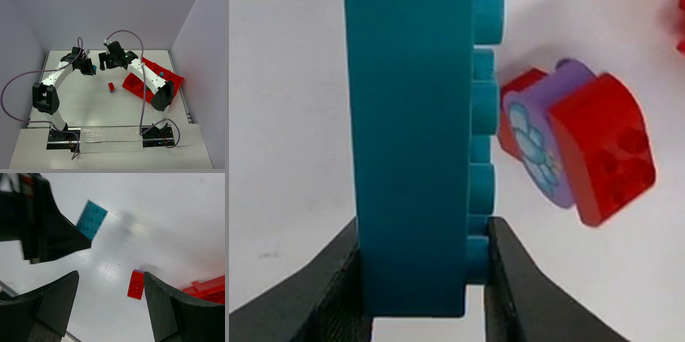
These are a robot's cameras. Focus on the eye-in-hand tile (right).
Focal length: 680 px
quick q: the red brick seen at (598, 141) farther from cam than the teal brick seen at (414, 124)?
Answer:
yes
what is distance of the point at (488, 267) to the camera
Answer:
0.126 metres
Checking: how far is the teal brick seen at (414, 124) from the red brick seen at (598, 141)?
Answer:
0.167 metres
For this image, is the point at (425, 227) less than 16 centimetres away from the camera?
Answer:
yes
